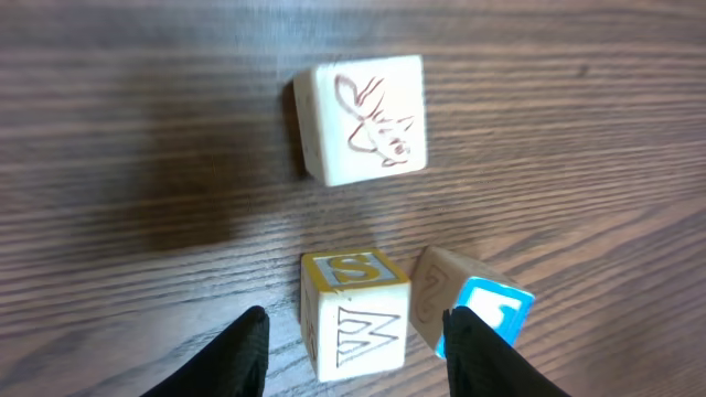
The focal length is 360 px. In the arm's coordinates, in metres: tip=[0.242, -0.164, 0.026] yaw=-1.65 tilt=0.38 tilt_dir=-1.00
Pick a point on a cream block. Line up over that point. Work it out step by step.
Cream block: pixel (353, 314)
Where the gripper would land: (344, 314)
Gap right in the picture ≈ 0.003 m
Gap up in the picture ≈ -0.001 m
Picture right, in the arm's axes = (cos(yaw), sin(yaw)) = (cos(-1.65), sin(-1.65)) = (-0.079, -0.997)
Picture up, in the arm's axes = (-sin(yaw), cos(yaw)) = (0.997, -0.079)
Move = gap right * picture right + gap up * picture up = 0.003 * (-0.079, -0.997) + (-0.001) * (0.997, -0.079) = (-0.001, -0.003) m
Target = tip + move = (0.242, -0.164) + (-0.001, -0.003) = (0.241, -0.167) m
Length of the move = sqrt((-0.001)^2 + (-0.003)^2) = 0.003 m
Already lined up (within 0.02 m)? 0.003 < 0.02, so yes
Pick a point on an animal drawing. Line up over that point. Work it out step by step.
Animal drawing: pixel (362, 119)
Where the gripper would land: (344, 314)
Gap right in the picture ≈ 0.006 m
Gap up in the picture ≈ 0.054 m
Picture right, in the arm's axes = (cos(yaw), sin(yaw)) = (cos(-1.65), sin(-1.65)) = (-0.079, -0.997)
Picture up, in the arm's axes = (-sin(yaw), cos(yaw)) = (0.997, -0.079)
Move = gap right * picture right + gap up * picture up = 0.006 * (-0.079, -0.997) + 0.054 * (0.997, -0.079) = (0.053, -0.010) m
Target = tip + move = (0.242, -0.164) + (0.053, -0.010) = (0.295, -0.174) m
Length of the move = sqrt(0.053^2 + (-0.010)^2) = 0.054 m
Already lined up (within 0.02 m)? 0.054 >= 0.02, so no
